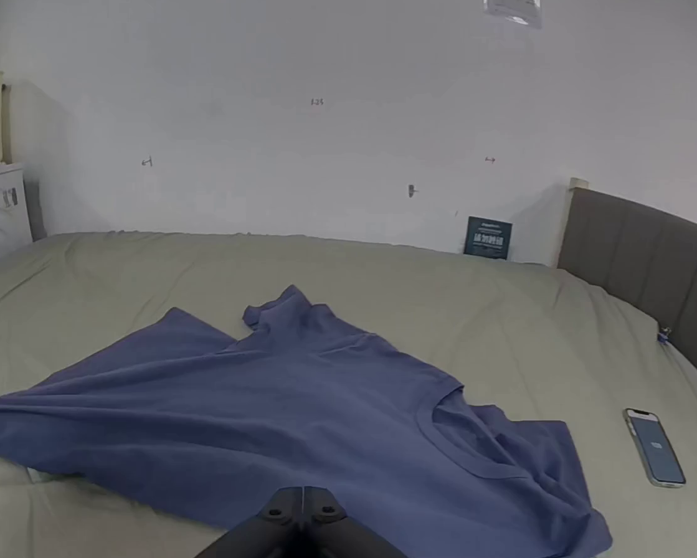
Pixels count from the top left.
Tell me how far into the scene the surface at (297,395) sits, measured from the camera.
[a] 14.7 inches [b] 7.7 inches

[a]

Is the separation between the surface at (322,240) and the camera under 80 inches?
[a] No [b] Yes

[b]

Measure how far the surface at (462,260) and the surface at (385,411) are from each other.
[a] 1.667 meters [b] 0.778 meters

[b]

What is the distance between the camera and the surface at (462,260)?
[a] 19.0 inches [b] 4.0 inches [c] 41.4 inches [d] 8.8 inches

[c]

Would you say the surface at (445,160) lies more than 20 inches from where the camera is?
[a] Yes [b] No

[a]

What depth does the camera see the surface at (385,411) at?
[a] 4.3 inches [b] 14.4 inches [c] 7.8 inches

[b]

